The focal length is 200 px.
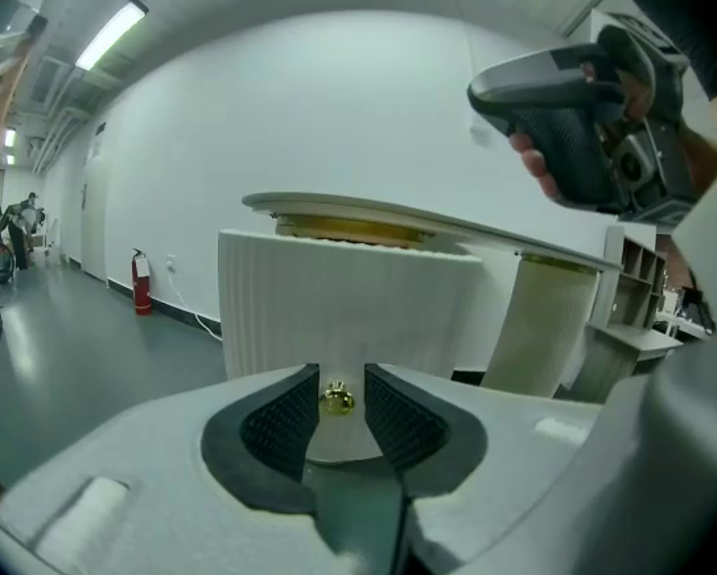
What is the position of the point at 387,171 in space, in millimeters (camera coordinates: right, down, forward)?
(135, -524, 808)

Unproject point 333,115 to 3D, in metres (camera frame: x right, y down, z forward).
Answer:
(-0.117, -0.829, 0.759)

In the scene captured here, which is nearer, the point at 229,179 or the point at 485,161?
the point at 485,161

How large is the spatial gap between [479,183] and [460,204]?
0.148 m

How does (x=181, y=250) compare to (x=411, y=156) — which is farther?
(x=181, y=250)

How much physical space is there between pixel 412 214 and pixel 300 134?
35.27 inches

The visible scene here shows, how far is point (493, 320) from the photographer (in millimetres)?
926

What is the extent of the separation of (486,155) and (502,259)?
509 mm

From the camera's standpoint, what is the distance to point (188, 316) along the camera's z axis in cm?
111.9

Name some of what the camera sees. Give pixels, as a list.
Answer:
- red fire extinguisher (140, 282)
- small gold knob (338, 398)

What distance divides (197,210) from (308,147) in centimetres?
77.9

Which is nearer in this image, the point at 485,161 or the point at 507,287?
the point at 485,161

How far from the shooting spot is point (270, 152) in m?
0.831

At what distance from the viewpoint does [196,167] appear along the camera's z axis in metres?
0.874

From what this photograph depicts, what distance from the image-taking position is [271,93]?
2.427ft

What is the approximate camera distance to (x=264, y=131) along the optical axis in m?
0.803

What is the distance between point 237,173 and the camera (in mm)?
872

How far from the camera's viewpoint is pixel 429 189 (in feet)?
2.657
